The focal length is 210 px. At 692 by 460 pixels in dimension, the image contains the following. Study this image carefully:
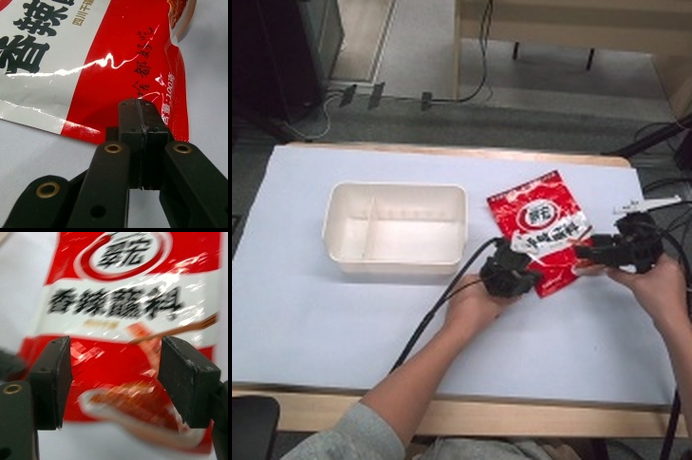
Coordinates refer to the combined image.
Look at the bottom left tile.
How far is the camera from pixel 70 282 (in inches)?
7.65

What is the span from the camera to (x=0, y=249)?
0.249 meters

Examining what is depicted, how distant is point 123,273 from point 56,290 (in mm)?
65

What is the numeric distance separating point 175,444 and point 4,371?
0.417 feet

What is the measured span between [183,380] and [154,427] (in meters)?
0.066

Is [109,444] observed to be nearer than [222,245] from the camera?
Yes

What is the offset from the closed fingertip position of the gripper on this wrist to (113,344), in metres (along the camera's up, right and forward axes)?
(0.008, -0.004, 0.048)

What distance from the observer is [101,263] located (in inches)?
7.72

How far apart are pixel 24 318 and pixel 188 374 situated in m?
0.172

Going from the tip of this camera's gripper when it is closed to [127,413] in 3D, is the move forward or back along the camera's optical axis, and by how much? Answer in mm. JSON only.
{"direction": "forward", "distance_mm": 26}

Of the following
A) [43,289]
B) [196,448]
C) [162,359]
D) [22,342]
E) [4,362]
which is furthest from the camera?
[43,289]

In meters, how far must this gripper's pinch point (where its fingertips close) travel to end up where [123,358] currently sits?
0.044

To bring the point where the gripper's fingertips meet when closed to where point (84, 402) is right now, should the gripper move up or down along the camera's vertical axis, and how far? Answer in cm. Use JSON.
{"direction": "down", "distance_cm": 3.5}

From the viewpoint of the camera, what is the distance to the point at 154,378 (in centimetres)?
14.4

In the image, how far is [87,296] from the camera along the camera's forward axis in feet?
0.604

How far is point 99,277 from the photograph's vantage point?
7.51 inches

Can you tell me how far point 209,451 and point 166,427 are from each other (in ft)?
0.092

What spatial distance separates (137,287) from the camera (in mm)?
178

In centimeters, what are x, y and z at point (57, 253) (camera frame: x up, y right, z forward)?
(9.9, -6.1, 21.8)

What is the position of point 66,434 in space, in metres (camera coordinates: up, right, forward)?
(-0.064, -0.034, 0.147)

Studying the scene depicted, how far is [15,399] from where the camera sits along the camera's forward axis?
0.062 m

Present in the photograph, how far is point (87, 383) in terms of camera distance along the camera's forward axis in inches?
5.98

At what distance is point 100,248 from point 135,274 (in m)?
0.051

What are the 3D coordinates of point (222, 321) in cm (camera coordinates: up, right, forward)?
(1.9, 8.5, 16.5)

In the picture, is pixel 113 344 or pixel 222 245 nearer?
pixel 113 344

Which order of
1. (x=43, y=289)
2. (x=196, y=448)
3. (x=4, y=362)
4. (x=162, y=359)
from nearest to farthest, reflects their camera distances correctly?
1. (x=162, y=359)
2. (x=196, y=448)
3. (x=4, y=362)
4. (x=43, y=289)

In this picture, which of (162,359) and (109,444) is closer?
(162,359)
